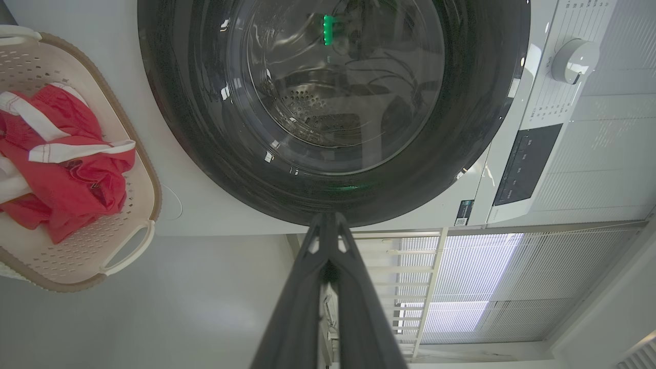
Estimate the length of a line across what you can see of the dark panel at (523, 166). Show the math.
True size ~ 13.8 cm
Edge pixels: (509, 203), (540, 127)
Size in the image = sqrt((540 - 509)**2 + (203 - 127)**2) = 82 px
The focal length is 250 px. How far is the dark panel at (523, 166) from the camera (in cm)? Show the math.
Depth = focal length * true size / size in the image = 250 * 13.8 / 82 = 42.1 cm
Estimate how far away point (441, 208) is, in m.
0.45
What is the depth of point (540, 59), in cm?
31.3
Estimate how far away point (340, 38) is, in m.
0.35
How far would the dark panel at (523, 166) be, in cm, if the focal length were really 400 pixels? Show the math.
Depth = focal length * true size / size in the image = 400 * 13.8 / 82 = 67.3 cm
